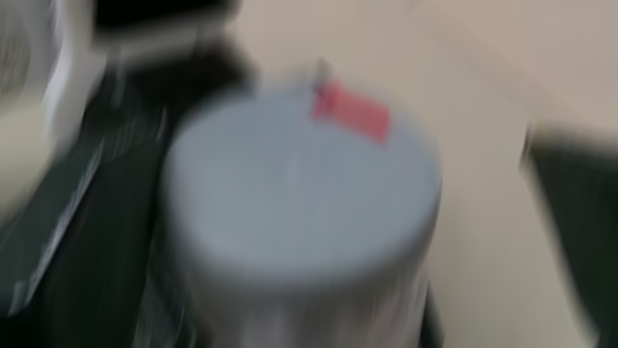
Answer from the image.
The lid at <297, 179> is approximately 43 millimetres in width.
